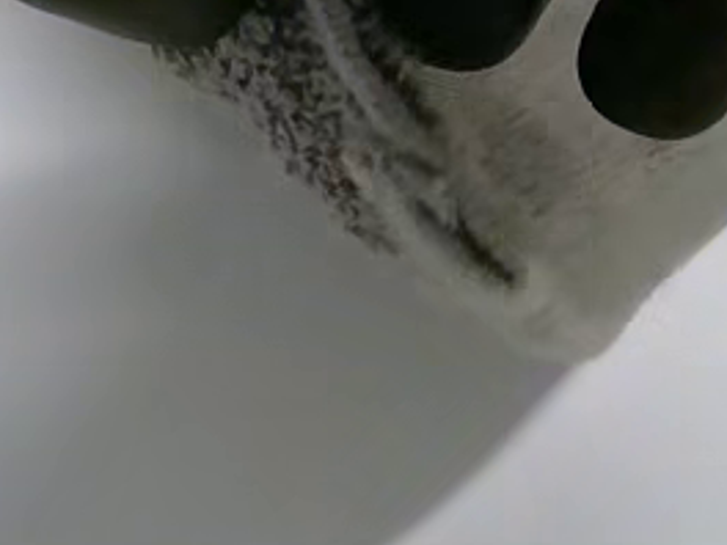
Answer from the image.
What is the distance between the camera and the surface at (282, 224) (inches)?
About 9.0 in.
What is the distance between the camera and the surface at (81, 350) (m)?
About 0.202 m.
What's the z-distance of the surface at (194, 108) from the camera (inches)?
About 9.1 in.
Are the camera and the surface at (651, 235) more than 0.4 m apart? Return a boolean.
False
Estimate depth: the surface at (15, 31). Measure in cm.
About 21.9 cm.
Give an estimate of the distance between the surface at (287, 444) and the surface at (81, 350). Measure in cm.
About 4.3 cm.
